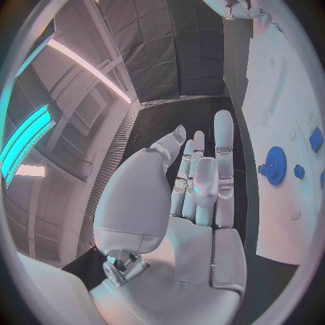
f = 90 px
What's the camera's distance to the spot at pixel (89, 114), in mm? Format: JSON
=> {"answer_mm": 1459}
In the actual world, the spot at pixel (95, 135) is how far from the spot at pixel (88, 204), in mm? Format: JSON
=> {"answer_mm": 1190}
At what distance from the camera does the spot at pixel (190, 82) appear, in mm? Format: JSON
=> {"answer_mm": 1066}
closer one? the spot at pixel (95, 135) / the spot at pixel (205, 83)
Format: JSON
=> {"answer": "spot at pixel (205, 83)"}
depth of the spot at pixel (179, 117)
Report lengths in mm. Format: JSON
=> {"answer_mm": 1095}
